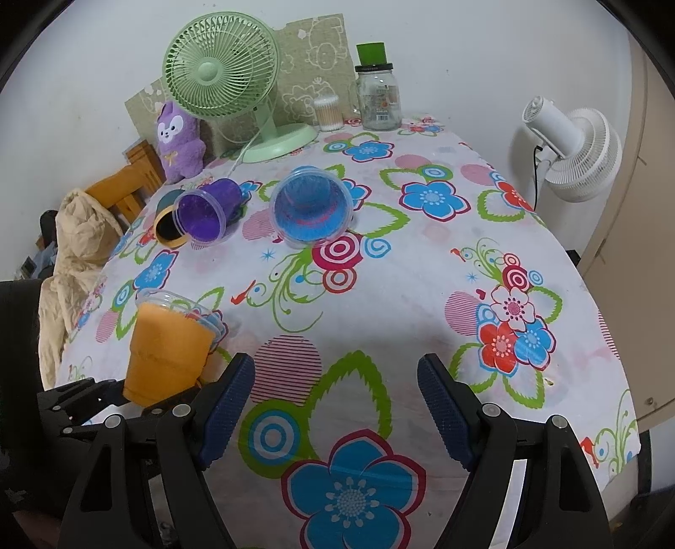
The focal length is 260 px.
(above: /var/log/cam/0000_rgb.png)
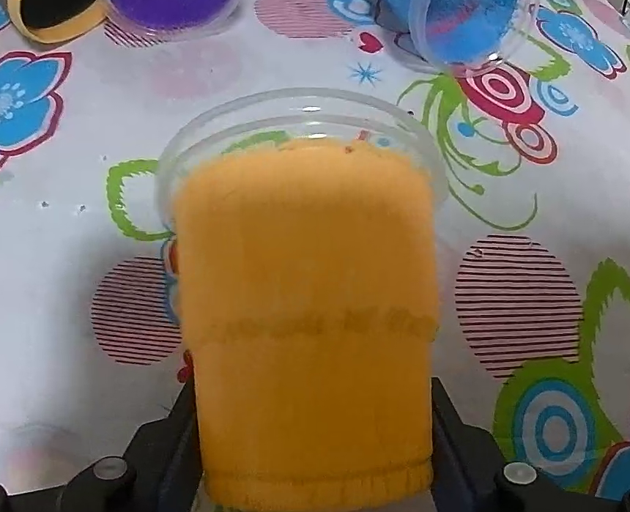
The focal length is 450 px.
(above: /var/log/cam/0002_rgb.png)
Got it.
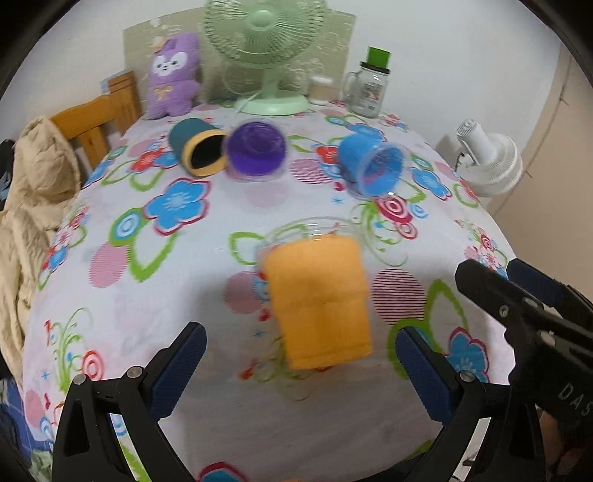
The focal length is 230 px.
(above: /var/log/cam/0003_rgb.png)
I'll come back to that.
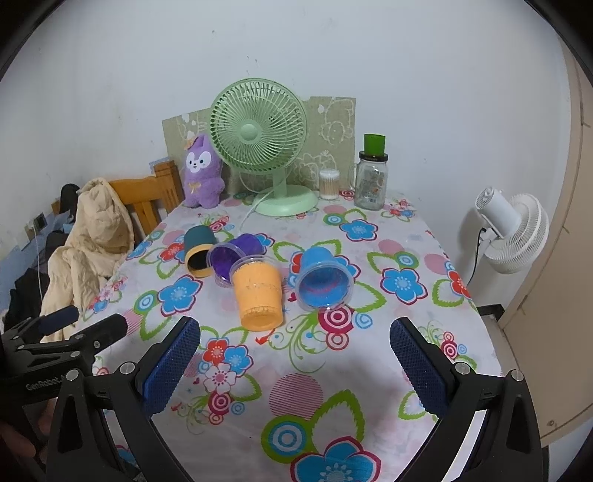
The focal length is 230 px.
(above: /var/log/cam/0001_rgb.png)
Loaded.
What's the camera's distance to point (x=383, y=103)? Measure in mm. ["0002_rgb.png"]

roughly 195 mm

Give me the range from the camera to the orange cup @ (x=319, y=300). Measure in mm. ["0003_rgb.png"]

roughly 122 mm

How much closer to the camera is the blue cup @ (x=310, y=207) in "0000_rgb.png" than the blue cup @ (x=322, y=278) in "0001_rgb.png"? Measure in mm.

67 mm

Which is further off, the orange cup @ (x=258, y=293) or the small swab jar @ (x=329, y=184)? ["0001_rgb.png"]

the small swab jar

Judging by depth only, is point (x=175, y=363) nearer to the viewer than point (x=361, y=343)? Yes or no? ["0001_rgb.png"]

yes

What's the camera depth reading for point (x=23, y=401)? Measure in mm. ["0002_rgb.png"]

roughly 119 mm

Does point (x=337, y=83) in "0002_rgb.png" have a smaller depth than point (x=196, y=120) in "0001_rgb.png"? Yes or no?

yes

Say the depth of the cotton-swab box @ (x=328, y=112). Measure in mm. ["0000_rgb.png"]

roughly 455 mm

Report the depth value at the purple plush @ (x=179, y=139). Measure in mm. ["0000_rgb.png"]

roughly 445 mm

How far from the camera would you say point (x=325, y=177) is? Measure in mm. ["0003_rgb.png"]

roughly 279 mm

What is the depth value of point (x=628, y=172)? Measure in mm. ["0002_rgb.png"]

roughly 199 mm

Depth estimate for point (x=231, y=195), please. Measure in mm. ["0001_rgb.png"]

roughly 687 mm

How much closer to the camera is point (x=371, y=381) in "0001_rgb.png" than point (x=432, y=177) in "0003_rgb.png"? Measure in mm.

109 mm

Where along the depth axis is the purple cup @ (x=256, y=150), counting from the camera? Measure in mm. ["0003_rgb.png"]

roughly 283 mm

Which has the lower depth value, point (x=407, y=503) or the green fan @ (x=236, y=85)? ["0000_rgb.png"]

point (x=407, y=503)

